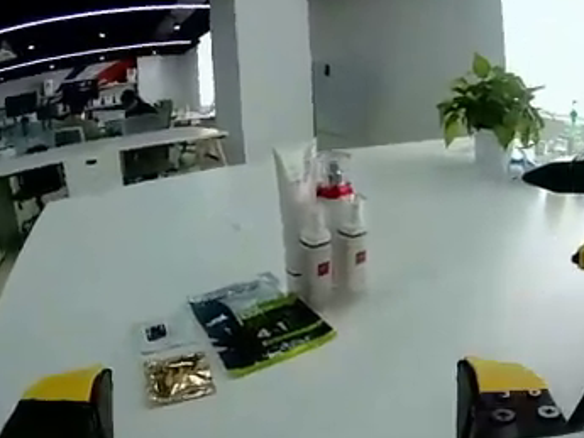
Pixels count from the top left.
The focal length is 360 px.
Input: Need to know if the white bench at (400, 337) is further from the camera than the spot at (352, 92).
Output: no
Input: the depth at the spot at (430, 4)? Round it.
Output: about 239 centimetres
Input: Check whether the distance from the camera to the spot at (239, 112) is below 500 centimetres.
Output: yes
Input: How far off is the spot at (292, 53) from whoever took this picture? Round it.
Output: about 278 centimetres
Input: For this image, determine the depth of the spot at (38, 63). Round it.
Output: about 438 centimetres
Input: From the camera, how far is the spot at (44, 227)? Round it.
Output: about 71 centimetres
